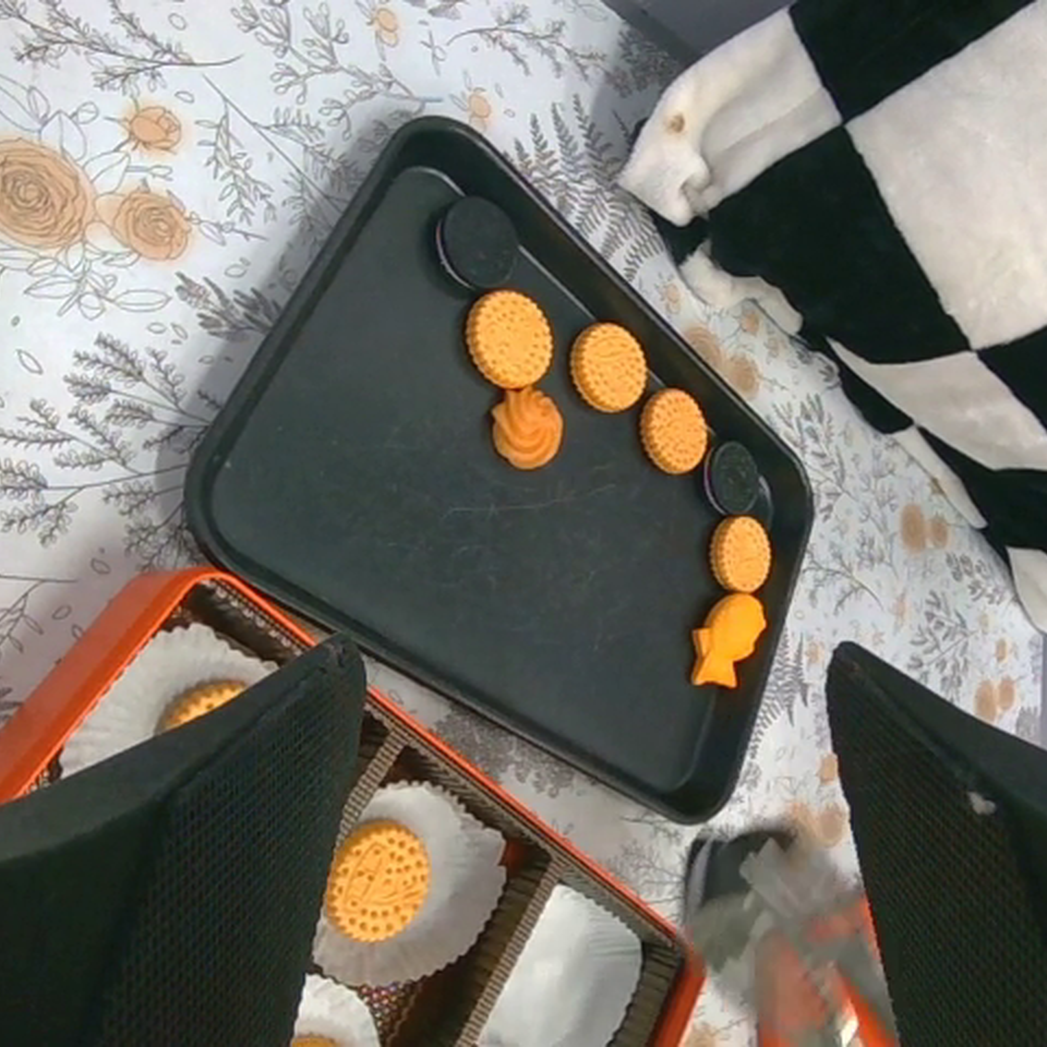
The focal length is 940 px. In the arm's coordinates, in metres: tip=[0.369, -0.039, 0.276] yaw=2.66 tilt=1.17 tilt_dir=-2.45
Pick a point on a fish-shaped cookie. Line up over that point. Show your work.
Fish-shaped cookie: pixel (731, 640)
Where the gripper would land: (112, 656)
Gap right in the picture: about 0.329 m
Gap up in the picture: about 0.013 m
Picture right, in the arm's axes = (cos(yaw), sin(yaw)) = (cos(2.66), sin(2.66)) = (-0.886, 0.463)
Picture up, in the arm's axes = (-sin(yaw), cos(yaw)) = (-0.463, -0.886)
Move = gap right * picture right + gap up * picture up = 0.329 * (-0.886, 0.463) + 0.013 * (-0.463, -0.886) = (-0.298, 0.141) m
Target = tip + move = (0.369, -0.039) + (-0.298, 0.141) = (0.071, 0.102) m
Distance to move = sqrt((-0.298)^2 + 0.141^2) = 0.330 m
Lined up already (within 0.02 m)? 0.330 >= 0.02, so no
